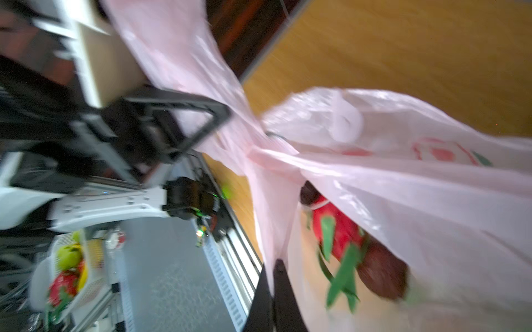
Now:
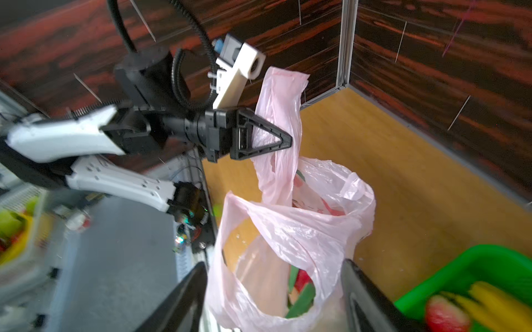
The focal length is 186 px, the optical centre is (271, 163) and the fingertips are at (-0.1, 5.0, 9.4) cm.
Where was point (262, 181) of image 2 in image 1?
[229, 163]
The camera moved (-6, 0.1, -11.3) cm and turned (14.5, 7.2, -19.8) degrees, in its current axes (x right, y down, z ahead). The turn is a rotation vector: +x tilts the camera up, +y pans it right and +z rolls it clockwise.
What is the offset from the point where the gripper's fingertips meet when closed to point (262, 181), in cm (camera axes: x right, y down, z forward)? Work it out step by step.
In image 1: (229, 163)
Lens distortion: small
Without the rotation = (229, 163) rotated by (-14.5, -7.2, 19.8) degrees = (197, 191)
Disparity in x = 197 - 262 = -65 px
Pixels from centre = 197 - 271 = -74 px
Depth = (focal length * move right - pixels from centre * move ahead) / disparity = (186 * (-6) - (-74) * (-11.3)) / (-65) = (-1116 - 836.2) / (-65) = -1952.2 / (-65) = 30.0 cm
Right of the camera = (x - centre x) * depth / focal length = (262 - 271) * 30.0 / 186 = -1.5 cm
Down from the camera = (y - centre y) * depth / focal length = (181 - 163) * 30.0 / 186 = 2.9 cm
From the fingertips = (right, down, depth) - fingertips = (-1.5, 2.9, 30.0) - (-0.1, 5.0, 9.4) = (-1.4, -2.1, 20.6) cm
Is that point where the fingertips would close? no
